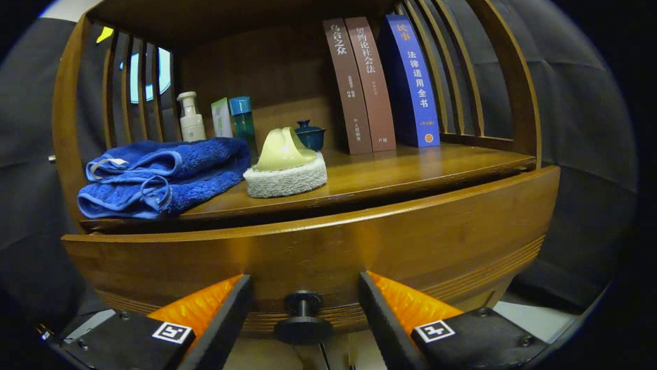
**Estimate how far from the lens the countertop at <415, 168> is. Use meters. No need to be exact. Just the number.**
0.20

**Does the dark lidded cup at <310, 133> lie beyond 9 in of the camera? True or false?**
true

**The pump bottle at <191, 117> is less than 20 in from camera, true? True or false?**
true

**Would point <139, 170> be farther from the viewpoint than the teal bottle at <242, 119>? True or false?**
false

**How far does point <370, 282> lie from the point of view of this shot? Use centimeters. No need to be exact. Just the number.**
12

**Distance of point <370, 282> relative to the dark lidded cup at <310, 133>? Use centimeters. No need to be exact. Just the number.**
30

